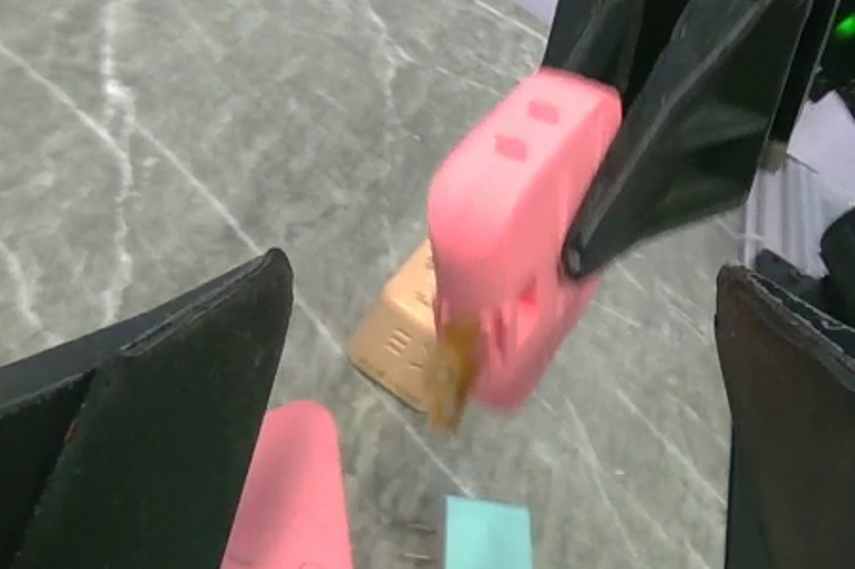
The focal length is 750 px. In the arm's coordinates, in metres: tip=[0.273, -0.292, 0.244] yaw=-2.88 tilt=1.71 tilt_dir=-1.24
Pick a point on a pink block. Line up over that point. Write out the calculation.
Pink block: at (505, 194)
Going straight down, the gripper lands at: (500, 277)
Offset right in the picture ≈ -0.009 m
Offset up in the picture ≈ -0.003 m
Picture right, in the arm's axes = (cos(yaw), sin(yaw)) = (cos(-2.88), sin(-2.88)) = (-0.966, -0.259)
Picture up, in the arm's axes = (-sin(yaw), cos(yaw)) = (0.259, -0.966)
Move = offset right · picture right + offset up · picture up = -0.009 · (-0.966, -0.259) + (-0.003) · (0.259, -0.966) = (0.008, 0.005) m
Goal = tip + move = (0.273, -0.292) + (0.008, 0.005) = (0.281, -0.287) m
Distance to move = √(0.008² + 0.005²) = 0.009 m
Lined up before the move (within 0.02 m)? 0.009 < 0.02, so yes
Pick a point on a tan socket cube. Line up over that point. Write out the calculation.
Tan socket cube: at (395, 336)
Going straight down, the gripper lands at: (500, 277)
Offset right in the picture ≈ 0.024 m, ignoring height (the point only appears left of the landing spot because of the viewpoint)
Offset up in the picture ≈ 0.120 m, ignoring height (the point only appears below the landing spot because of the viewpoint)
Picture right, in the arm's axes = (cos(yaw), sin(yaw)) = (cos(-2.88), sin(-2.88)) = (-0.966, -0.259)
Picture up, in the arm's axes = (-sin(yaw), cos(yaw)) = (0.259, -0.966)
Move = offset right · picture right + offset up · picture up = 0.024 · (-0.966, -0.259) + 0.120 · (0.259, -0.966) = (0.008, -0.122) m
Goal = tip + move = (0.273, -0.292) + (0.008, -0.122) = (0.281, -0.414) m
Distance to move = √(0.008² + (-0.122)²) = 0.122 m
Lined up before the move (within 0.02 m)? 0.122 ≥ 0.02, so no
